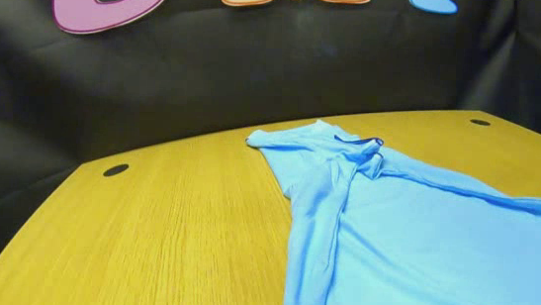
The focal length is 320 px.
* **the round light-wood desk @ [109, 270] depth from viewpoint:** 27 centimeters
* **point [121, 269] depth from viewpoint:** 26 centimeters
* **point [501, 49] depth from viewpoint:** 76 centimeters
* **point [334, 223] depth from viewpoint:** 29 centimeters
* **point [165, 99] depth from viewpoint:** 67 centimeters
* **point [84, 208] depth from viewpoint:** 42 centimeters
